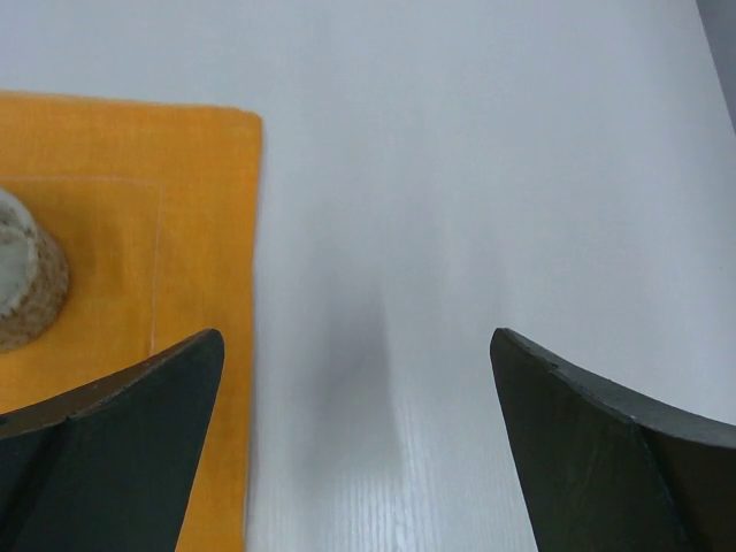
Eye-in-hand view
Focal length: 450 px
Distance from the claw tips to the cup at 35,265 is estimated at 0.132 m.
